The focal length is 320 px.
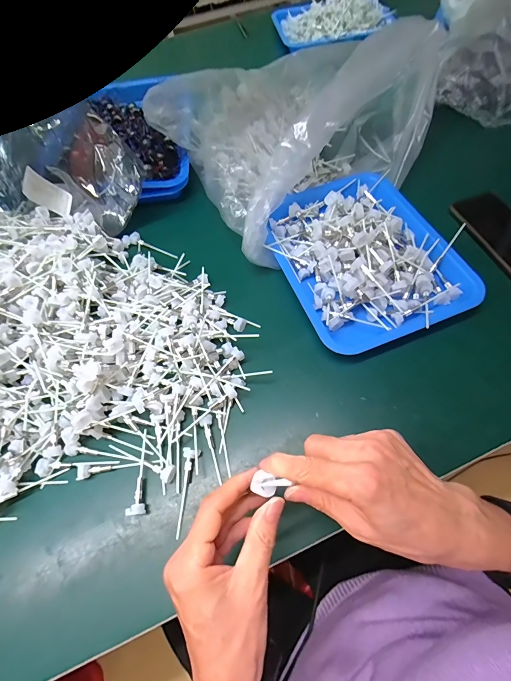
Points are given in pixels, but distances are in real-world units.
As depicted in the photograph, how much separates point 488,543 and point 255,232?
0.380 m

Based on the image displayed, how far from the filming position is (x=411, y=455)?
0.787ft

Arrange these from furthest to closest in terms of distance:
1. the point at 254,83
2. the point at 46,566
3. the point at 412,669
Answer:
the point at 254,83 → the point at 46,566 → the point at 412,669

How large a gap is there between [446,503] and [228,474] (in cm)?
20.7

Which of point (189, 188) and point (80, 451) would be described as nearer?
point (80, 451)

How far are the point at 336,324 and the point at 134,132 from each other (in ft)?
1.761

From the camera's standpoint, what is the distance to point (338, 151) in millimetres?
582

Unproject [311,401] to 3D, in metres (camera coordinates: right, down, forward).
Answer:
(0.067, 0.073, 0.385)

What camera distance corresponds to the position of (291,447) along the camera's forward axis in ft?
1.170

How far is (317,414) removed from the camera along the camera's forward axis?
376mm

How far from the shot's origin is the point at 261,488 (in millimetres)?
245

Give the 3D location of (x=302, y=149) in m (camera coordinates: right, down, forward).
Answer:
(0.062, -0.251, 0.424)

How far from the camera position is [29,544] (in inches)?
13.21

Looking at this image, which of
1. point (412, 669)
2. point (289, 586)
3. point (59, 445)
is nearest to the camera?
point (412, 669)

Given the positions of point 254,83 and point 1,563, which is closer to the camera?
point 1,563

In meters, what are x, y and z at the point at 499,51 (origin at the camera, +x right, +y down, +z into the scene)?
(0.421, -0.499, 0.555)

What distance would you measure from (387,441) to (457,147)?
74.4 centimetres

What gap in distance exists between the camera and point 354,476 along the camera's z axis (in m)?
0.209

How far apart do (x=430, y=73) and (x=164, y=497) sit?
67.5 cm

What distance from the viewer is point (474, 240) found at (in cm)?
48.6

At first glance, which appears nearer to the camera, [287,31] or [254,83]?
[254,83]

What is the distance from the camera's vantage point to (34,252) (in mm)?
437

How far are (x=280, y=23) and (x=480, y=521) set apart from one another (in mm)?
1156
